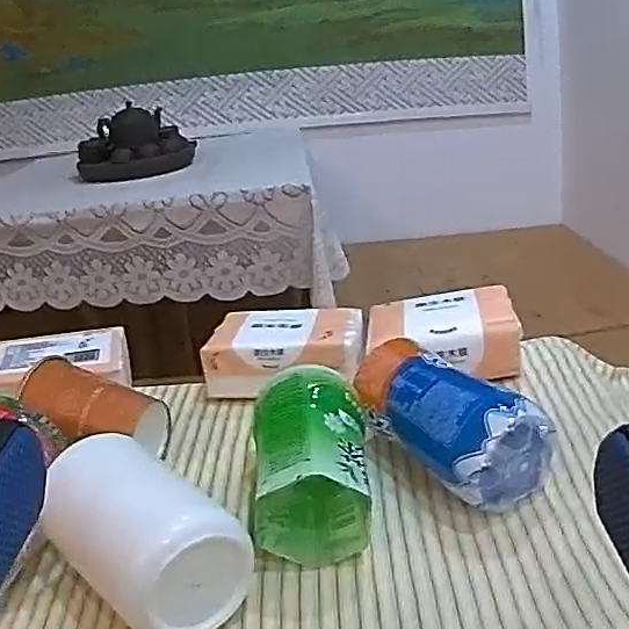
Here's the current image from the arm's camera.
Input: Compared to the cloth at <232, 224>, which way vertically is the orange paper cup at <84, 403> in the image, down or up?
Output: down
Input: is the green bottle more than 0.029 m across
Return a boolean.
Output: true
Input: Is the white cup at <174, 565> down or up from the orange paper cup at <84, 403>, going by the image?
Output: down
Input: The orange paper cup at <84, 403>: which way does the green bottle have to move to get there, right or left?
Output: left
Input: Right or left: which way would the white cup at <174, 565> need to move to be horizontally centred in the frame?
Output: right
